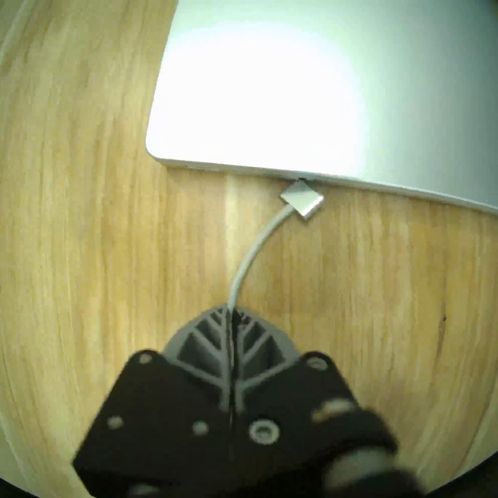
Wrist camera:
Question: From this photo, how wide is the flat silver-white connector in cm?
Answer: 1.6 centimeters.

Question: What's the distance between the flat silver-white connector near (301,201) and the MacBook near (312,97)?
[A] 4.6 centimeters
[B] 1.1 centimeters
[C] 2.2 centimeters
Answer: A

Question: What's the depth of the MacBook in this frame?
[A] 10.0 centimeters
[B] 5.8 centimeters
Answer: A

